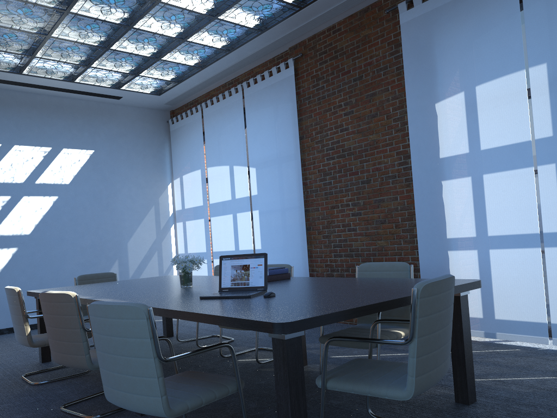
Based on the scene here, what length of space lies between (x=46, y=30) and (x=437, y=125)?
491cm

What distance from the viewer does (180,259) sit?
430cm

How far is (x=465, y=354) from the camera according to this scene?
10.4 feet

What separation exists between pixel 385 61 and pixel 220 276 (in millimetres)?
3692

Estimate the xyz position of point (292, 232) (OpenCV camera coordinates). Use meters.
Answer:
(0.20, 0.06, 7.09)

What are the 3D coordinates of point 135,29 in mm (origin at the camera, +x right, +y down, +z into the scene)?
(-1835, -2547, 6169)

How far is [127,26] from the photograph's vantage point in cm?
608

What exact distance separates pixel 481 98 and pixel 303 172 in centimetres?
274

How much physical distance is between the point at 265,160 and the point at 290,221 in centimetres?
110

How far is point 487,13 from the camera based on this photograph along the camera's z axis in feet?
15.7

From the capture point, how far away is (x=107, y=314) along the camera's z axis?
2.41 meters

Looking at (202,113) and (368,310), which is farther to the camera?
(202,113)

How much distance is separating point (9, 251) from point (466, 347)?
7.32m

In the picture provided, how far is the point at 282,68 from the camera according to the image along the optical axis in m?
7.11

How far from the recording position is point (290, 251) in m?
7.14

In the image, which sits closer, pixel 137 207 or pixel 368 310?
pixel 368 310

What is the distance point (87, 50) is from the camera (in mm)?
6724

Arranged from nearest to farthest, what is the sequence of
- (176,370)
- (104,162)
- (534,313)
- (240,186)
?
(176,370)
(534,313)
(240,186)
(104,162)

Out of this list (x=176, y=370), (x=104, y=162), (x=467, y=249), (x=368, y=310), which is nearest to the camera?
(x=368, y=310)

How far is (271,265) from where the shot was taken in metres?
5.23

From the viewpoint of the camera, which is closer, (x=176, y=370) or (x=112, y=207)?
(x=176, y=370)

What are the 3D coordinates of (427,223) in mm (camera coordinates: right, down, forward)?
(1663, -54, 5369)

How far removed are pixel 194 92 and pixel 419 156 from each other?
16.1 feet
